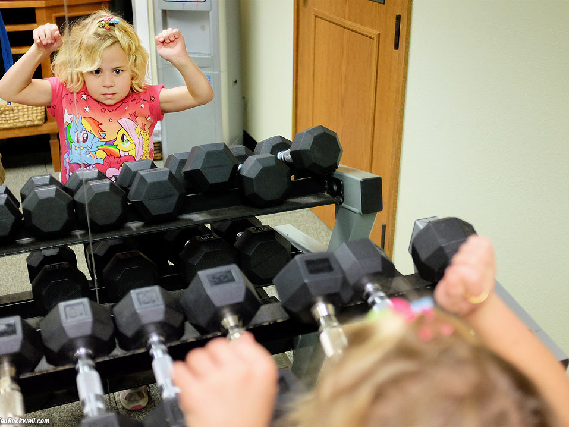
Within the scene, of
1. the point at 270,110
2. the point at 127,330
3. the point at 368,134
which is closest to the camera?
the point at 127,330

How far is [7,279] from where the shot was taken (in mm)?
1388

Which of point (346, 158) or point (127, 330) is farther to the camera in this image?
point (346, 158)

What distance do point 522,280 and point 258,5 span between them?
1.45 m

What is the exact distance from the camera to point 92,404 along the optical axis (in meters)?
0.61

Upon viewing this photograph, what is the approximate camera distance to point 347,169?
111cm

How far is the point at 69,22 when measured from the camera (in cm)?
101

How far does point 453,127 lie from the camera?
4.69ft

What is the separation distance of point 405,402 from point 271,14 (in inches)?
78.2

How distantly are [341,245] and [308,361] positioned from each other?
0.38 meters

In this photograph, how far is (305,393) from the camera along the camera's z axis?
0.67 m

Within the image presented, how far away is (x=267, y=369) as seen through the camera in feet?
1.78

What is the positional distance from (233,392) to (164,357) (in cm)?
18

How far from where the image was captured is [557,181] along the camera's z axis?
112 centimetres

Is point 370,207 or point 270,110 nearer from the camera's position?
point 370,207

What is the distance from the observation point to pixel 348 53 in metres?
1.89

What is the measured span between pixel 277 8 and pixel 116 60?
1099 millimetres

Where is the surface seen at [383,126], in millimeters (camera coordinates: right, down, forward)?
(297, -259, 1727)

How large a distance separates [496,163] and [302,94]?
1.07m

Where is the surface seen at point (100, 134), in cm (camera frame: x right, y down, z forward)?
(-40, -17, 126)

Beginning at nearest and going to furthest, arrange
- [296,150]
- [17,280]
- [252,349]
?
1. [252,349]
2. [296,150]
3. [17,280]

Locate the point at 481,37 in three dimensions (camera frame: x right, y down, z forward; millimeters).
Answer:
(441, -392, 1291)

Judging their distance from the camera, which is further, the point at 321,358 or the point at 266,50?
the point at 266,50
